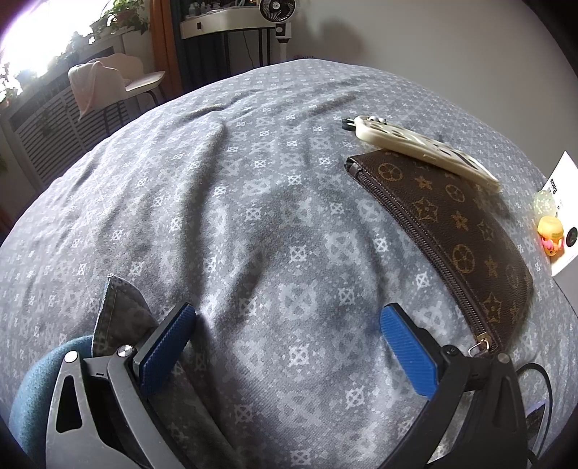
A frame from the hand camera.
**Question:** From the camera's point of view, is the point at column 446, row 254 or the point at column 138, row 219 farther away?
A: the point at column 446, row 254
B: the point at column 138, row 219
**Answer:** B

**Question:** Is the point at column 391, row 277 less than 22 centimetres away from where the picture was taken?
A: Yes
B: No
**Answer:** A

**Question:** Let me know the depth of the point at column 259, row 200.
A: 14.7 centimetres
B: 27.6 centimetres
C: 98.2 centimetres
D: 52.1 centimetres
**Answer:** A

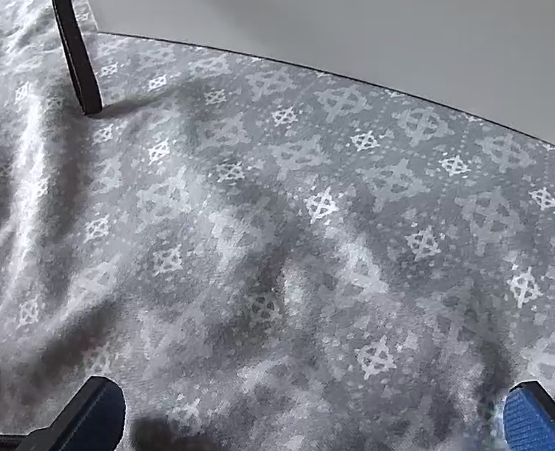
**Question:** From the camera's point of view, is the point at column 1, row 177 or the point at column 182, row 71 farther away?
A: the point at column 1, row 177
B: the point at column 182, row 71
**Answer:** B

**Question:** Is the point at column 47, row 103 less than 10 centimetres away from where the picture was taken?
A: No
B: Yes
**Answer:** A

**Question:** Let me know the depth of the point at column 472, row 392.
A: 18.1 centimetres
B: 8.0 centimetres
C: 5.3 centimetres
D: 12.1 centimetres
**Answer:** D

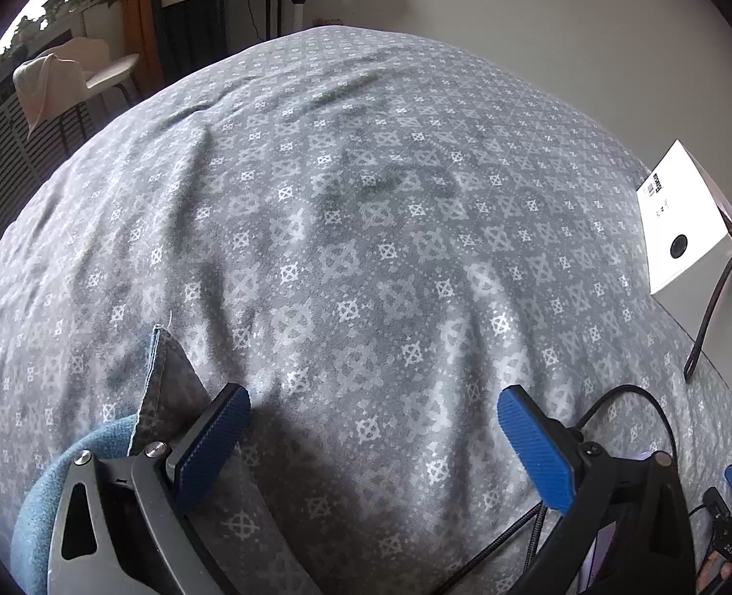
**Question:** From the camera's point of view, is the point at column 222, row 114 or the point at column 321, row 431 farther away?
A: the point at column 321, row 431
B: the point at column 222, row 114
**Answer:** B

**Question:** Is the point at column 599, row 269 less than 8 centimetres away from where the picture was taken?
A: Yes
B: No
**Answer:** B

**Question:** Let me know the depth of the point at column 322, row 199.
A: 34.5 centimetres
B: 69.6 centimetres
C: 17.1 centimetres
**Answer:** C

